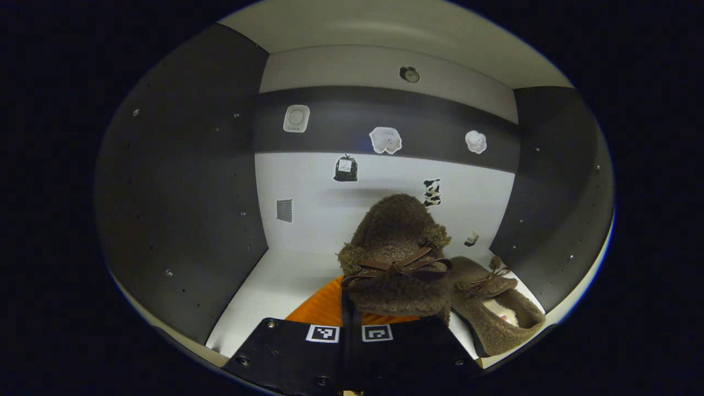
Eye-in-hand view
Based on this photo, what's the distance between the surface at (487, 199) and the white shelf at (274, 286)? No need to be exact. 420 millimetres.
What distance separates the surface at (322, 175) from the surface at (333, 294)? No need to be exact. 202 millimetres.
Please report the distance between the lens and the white shelf at (274, 286). No need to be exact. 219 millimetres.
Range to the surface at (487, 199)? No need to be exact. 276 millimetres.
Depth order question: does the surface at (333, 294) come after the surface at (450, 146) going away from the camera? Yes or no? No.
How far is the surface at (450, 146) from the surface at (358, 140)? No need to be exact. 151 millimetres.
Report the depth value at the surface at (358, 140). No need to be exact. 248 millimetres.
